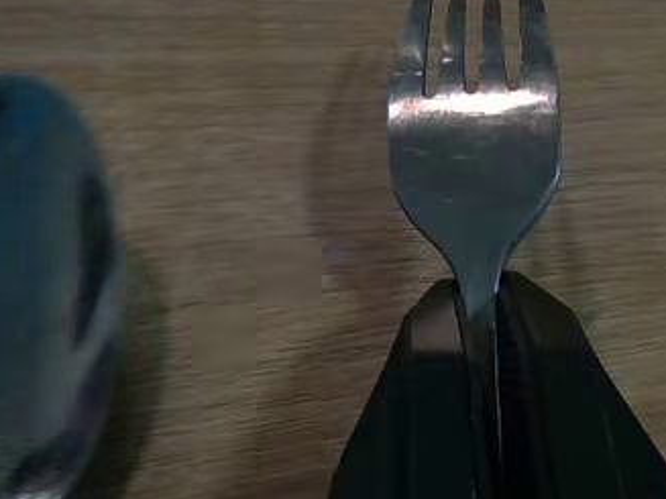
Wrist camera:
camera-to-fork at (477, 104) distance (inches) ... 4.7
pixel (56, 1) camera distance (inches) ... 6.1
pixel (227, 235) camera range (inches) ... 5.5
